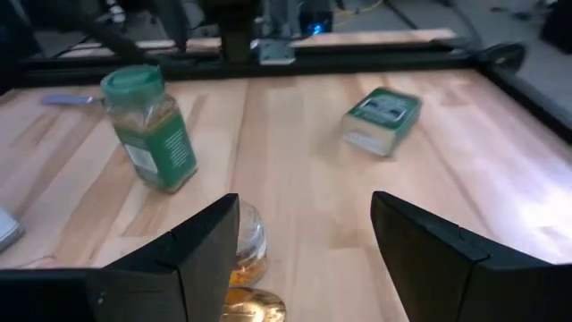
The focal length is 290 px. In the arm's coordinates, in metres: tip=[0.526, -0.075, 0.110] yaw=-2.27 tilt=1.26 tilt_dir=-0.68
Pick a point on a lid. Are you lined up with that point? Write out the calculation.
Lid: at (134, 85)
Spot straight below the gripper: below the image
Error right in the image ≈ -0.120 m
Error up in the image ≈ 0.124 m
Image right, in the arm's axes = (cos(yaw), sin(yaw)) = (cos(-2.27), sin(-2.27)) = (-0.644, -0.765)
Image up, in the arm's axes = (-sin(yaw), cos(yaw)) = (0.765, -0.644)
Move = error right · image right + error up · image up = -0.120 · (-0.644, -0.765) + 0.124 · (0.765, -0.644) = (0.172, 0.012) m
Goal = tip + move = (0.526, -0.075) + (0.172, 0.012) = (0.698, -0.063) m
Distance to move = √(0.172² + 0.012²) = 0.172 m
Lined up (within 0.02 m)? 0.172 ≥ 0.02, so no
